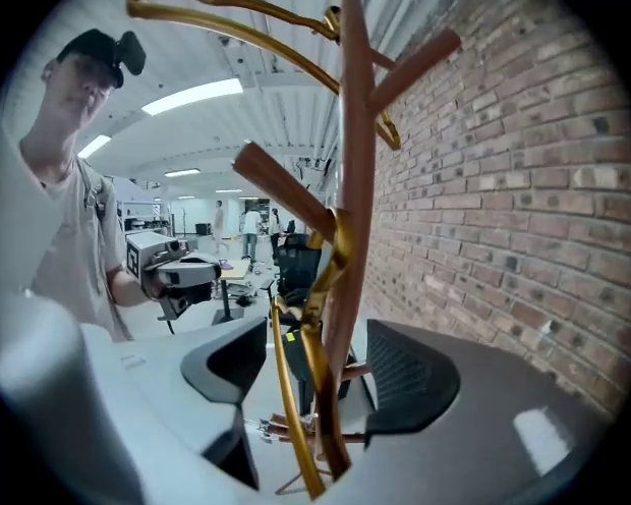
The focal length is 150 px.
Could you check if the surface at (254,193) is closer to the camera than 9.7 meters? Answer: Yes
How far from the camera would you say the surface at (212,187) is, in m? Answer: 4.00 meters.
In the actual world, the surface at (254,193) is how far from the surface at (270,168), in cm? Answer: Around 476 centimeters, point to point.
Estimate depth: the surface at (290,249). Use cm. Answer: It's about 171 centimeters away.
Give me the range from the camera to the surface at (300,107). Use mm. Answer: 1593 millimeters.
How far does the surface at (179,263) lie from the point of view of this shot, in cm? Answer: About 20 centimeters.
